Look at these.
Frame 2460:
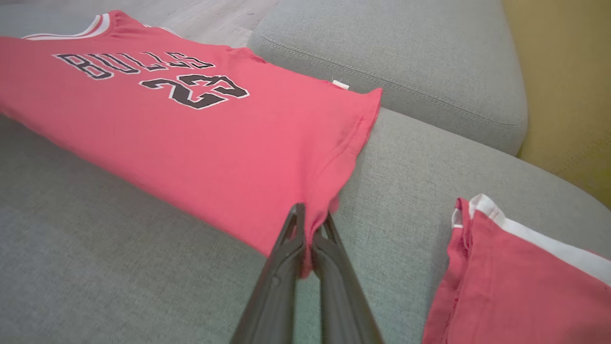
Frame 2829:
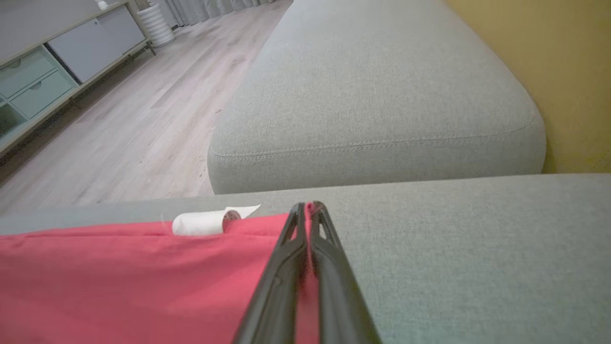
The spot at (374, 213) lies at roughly 0.225 m from the camera.
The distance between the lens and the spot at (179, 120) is 1.271 m.
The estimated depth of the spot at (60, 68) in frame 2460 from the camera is 0.214 m.
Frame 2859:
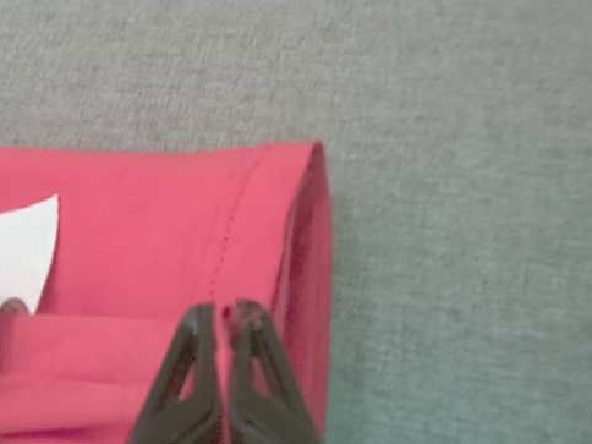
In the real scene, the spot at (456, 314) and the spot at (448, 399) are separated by 0.021 m, point to point.
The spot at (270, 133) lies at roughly 0.177 m from the camera.
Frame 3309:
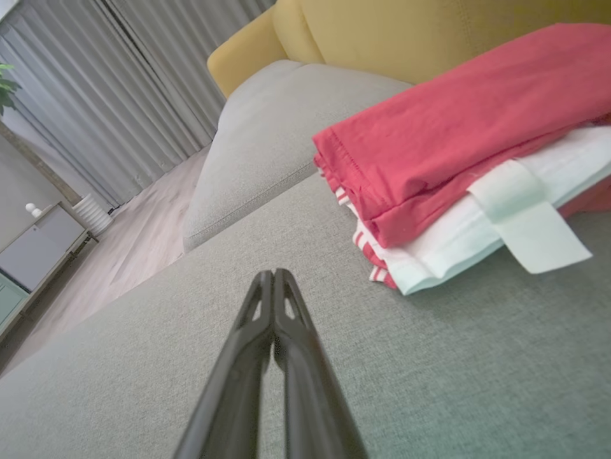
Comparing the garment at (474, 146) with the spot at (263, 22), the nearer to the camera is the garment at (474, 146).
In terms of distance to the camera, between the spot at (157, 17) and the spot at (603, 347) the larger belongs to the spot at (157, 17).
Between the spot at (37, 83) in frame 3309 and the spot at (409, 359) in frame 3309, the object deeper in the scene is the spot at (37, 83) in frame 3309.
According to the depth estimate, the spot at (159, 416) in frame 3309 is 0.197 m from the camera.
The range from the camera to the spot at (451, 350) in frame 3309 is 0.153 m.
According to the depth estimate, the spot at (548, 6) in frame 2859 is 0.191 m from the camera.
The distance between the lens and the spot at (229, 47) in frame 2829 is 1.938 m.
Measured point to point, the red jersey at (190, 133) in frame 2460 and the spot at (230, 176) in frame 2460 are 0.055 m apart.
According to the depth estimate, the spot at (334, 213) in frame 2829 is 0.234 m from the camera.
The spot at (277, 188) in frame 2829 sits 0.388 m from the camera.
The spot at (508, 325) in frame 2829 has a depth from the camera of 0.139 m.
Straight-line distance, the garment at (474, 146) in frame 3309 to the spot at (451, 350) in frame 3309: 0.108 m.
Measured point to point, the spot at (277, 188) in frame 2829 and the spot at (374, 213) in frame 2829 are 0.200 m apart.
